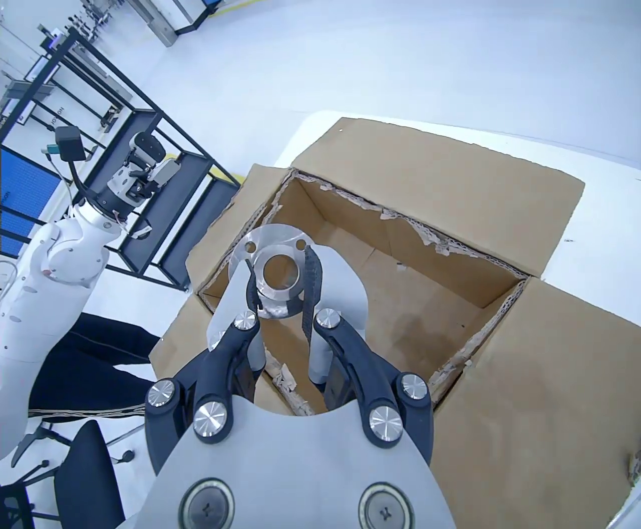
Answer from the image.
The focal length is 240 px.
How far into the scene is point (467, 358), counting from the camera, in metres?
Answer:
0.200 metres.
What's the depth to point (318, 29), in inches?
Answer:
77.6 inches.
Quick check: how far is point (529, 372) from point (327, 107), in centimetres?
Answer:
179.2 centimetres.
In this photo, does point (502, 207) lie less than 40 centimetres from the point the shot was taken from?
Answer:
Yes.
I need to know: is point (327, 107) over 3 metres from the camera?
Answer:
No.
